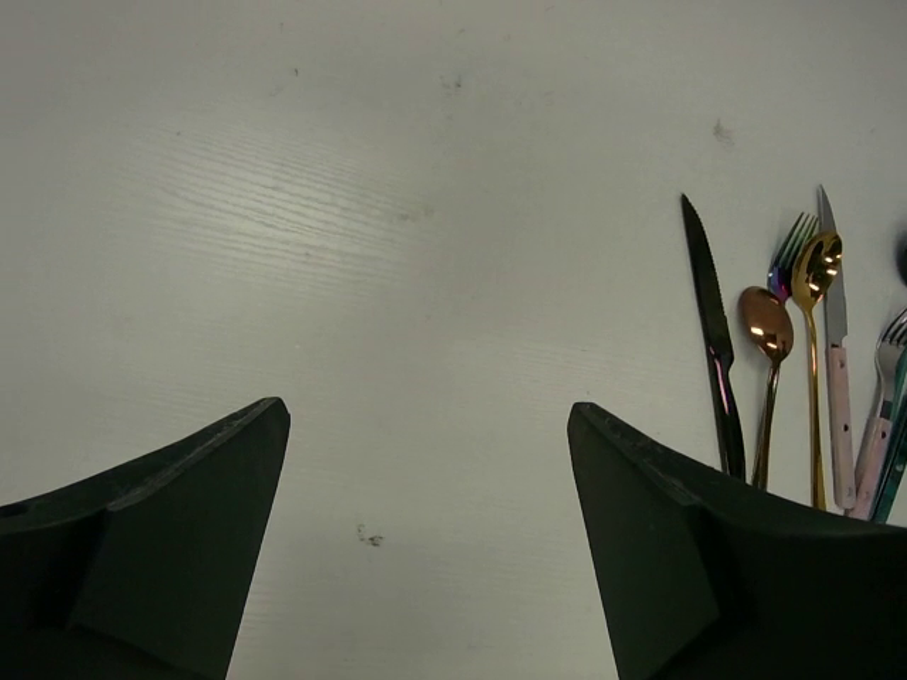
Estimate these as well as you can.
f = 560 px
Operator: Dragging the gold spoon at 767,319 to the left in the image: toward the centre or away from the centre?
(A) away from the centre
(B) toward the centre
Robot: B
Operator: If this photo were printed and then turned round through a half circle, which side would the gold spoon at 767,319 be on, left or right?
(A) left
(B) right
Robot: A
